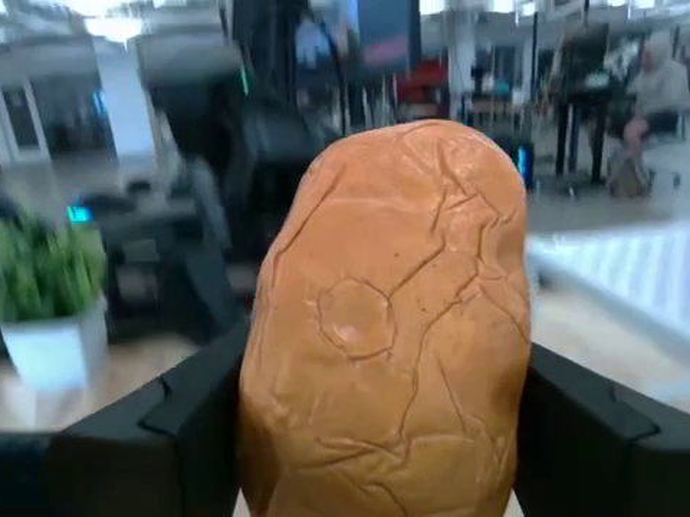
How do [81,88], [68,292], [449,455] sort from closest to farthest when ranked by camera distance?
[449,455]
[68,292]
[81,88]

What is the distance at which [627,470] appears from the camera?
0.060m

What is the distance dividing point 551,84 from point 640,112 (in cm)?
76.4

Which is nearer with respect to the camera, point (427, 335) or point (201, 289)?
point (427, 335)

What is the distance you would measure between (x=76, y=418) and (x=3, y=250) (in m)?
0.156

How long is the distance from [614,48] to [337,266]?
4.907 meters

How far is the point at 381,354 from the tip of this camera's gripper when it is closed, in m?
0.040

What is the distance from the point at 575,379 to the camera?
0.077 metres

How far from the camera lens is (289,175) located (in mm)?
257

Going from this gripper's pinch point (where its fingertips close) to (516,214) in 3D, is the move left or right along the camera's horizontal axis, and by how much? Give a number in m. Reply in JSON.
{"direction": "right", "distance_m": 0.024}

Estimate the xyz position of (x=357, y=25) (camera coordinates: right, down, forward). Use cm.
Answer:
(2.2, -42.5, 85.3)

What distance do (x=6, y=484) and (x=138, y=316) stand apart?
1.732ft

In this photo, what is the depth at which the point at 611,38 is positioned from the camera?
13.210 ft

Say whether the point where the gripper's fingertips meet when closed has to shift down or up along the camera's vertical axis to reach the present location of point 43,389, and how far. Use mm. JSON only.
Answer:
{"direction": "down", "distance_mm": 105}

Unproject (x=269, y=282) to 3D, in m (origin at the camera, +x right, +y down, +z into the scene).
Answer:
(-0.013, 0.004, 0.081)

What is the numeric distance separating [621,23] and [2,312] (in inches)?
192.54

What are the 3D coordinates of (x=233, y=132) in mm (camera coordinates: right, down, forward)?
(-68, -77, 284)

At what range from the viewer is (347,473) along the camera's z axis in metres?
0.068

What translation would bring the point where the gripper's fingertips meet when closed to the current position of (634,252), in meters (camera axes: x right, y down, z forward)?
(0.171, -0.023, 0.184)

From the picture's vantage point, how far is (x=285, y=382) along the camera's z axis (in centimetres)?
7.2

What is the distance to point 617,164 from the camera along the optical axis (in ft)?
13.270

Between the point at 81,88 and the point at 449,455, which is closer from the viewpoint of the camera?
the point at 449,455

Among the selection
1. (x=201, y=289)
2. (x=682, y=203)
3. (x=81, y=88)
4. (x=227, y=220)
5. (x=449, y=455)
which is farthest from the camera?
(x=81, y=88)

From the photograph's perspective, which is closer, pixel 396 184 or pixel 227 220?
pixel 396 184

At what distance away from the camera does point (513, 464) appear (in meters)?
0.076

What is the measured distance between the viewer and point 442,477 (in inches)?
2.65

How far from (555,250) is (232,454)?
27.6cm
